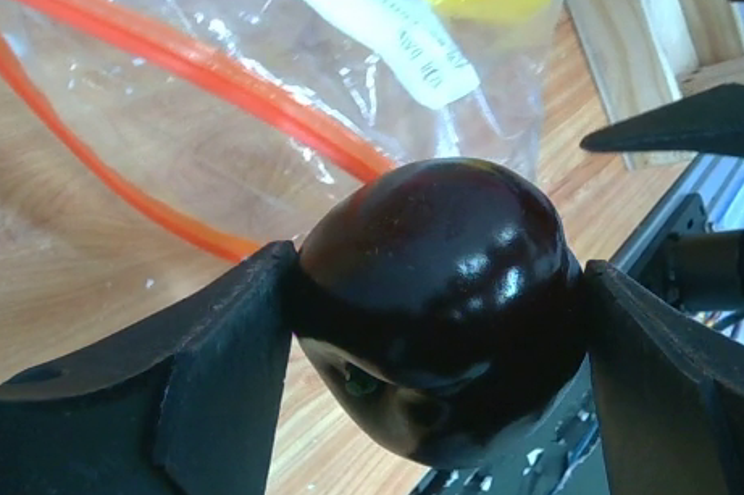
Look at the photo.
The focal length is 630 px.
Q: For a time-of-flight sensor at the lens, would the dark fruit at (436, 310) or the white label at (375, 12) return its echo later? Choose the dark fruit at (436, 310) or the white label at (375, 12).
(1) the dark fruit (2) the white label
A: 2
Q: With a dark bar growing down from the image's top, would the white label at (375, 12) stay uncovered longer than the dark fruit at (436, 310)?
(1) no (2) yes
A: 1
